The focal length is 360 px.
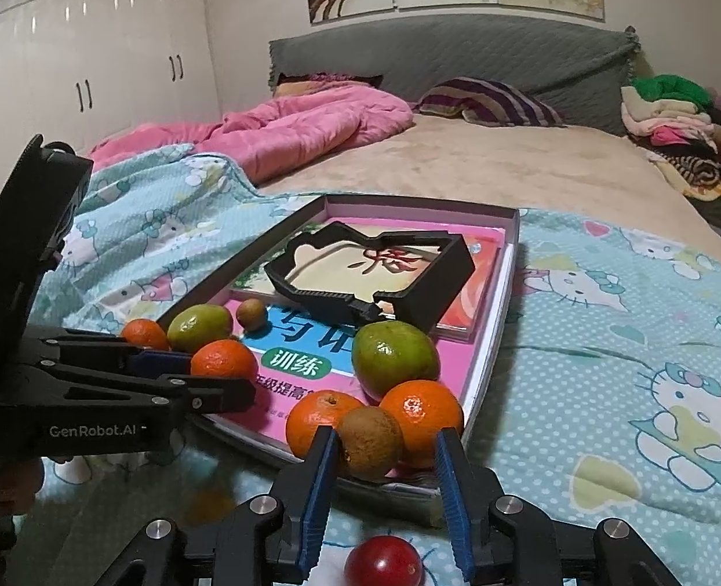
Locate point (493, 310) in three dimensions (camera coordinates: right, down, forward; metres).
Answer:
(0.094, 0.011, 0.241)

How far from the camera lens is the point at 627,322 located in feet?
0.687

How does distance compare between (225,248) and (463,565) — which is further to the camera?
(225,248)

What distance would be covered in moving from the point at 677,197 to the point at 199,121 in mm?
3004

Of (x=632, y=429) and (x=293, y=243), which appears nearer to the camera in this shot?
(x=632, y=429)

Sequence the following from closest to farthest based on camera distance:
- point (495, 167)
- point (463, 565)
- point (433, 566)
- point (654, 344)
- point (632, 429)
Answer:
point (463, 565) → point (433, 566) → point (632, 429) → point (654, 344) → point (495, 167)

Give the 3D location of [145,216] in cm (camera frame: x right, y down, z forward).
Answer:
(-30.2, -11.7, 43.2)

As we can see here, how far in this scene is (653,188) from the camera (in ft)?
1.731

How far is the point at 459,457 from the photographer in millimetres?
93

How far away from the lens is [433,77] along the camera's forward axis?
1.678 m

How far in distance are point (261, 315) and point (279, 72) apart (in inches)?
92.47

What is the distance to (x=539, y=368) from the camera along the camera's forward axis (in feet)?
0.619

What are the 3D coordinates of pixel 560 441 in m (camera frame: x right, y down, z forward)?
(0.096, 0.069, 0.142)

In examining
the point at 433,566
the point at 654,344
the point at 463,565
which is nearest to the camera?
the point at 463,565

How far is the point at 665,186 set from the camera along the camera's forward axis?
0.558 metres

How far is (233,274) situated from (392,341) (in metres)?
0.190

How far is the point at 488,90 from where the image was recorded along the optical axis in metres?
1.215

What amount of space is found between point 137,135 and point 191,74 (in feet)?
6.268

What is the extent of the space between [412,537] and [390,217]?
328 millimetres

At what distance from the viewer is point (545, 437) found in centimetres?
14.7

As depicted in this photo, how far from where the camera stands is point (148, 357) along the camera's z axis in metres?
0.172

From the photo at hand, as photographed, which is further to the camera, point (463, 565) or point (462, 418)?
point (462, 418)

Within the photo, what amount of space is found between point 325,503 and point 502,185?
532 mm
